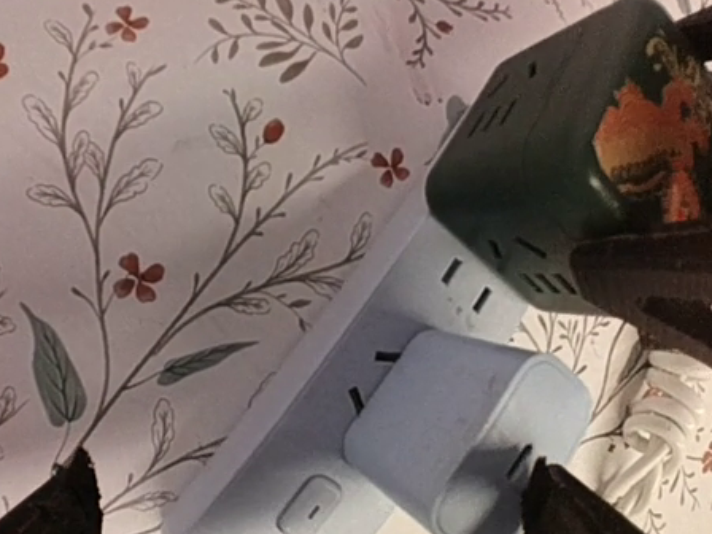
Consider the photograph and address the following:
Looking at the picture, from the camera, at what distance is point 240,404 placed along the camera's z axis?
149 mm

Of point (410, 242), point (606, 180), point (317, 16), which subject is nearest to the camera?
point (606, 180)

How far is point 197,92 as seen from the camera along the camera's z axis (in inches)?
5.78

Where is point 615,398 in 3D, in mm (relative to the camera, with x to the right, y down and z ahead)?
(106, 54, 202)

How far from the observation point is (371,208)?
0.165 metres

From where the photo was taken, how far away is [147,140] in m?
0.142

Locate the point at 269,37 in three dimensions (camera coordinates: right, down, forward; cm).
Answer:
(-2.6, -7.0, 15.5)

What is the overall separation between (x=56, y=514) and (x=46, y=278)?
0.250ft

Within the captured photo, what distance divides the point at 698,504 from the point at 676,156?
228 millimetres

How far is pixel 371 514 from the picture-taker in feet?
0.436

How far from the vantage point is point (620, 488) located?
188 mm

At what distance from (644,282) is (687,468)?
19.9 centimetres

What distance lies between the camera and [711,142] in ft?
0.326

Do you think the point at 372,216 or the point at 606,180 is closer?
the point at 606,180

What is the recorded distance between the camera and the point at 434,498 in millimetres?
92

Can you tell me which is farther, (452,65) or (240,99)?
(452,65)

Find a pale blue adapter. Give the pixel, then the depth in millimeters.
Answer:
(466, 442), 96 millimeters

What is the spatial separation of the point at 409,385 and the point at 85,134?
10.9cm

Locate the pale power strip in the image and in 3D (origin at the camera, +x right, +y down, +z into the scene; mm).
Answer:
(270, 475), at (-20, 50, 123)
